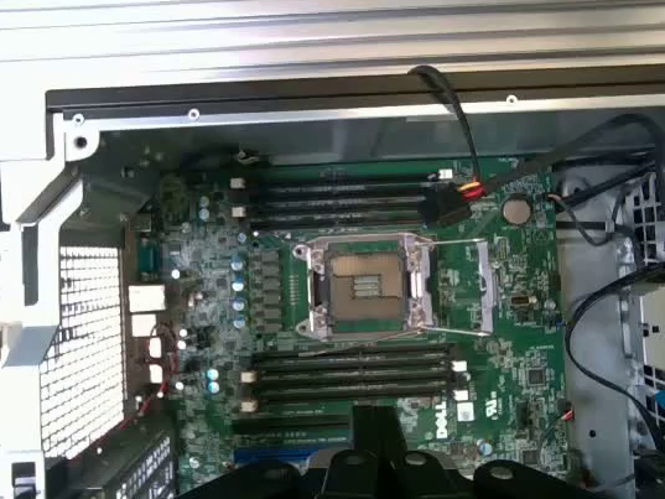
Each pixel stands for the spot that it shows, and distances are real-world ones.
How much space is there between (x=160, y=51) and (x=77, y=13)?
0.245 feet

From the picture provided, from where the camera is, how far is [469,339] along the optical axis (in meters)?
0.36

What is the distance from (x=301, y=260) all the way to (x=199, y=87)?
0.574 ft

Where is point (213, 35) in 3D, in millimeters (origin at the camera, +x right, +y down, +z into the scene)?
(-94, -170, 382)

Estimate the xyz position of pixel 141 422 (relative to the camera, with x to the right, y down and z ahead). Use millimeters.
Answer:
(-132, 120, 340)

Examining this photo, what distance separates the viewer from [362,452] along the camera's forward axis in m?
0.12

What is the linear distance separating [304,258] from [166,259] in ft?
0.34

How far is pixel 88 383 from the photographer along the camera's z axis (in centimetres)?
27.4

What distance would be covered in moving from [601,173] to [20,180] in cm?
38.4

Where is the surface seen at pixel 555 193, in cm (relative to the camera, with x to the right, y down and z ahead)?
(16.8, -4.2, 36.2)

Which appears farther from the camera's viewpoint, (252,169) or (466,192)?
(252,169)

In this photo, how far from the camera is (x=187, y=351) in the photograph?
1.184ft

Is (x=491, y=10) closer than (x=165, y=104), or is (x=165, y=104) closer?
(x=165, y=104)

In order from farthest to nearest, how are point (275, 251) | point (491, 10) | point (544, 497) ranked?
point (491, 10) → point (275, 251) → point (544, 497)

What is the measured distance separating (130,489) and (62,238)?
14.9cm

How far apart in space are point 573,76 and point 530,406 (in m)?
0.25

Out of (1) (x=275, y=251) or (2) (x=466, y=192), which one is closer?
(2) (x=466, y=192)

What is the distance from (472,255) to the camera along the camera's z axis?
1.188ft

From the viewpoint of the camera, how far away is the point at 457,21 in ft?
1.25

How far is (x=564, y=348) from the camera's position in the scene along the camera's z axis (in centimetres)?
36.4

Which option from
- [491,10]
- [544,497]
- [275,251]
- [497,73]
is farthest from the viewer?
[491,10]

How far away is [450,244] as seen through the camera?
0.36 metres

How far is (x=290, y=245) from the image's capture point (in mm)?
363
